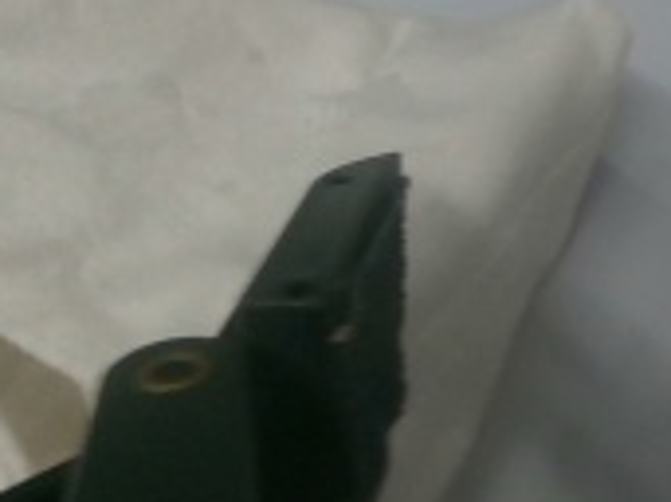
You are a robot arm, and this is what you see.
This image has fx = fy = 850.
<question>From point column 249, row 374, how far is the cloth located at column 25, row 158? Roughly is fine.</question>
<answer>approximately 9 cm</answer>
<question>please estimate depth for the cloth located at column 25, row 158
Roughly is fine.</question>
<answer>approximately 15 cm</answer>
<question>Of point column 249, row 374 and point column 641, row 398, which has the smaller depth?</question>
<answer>point column 249, row 374</answer>
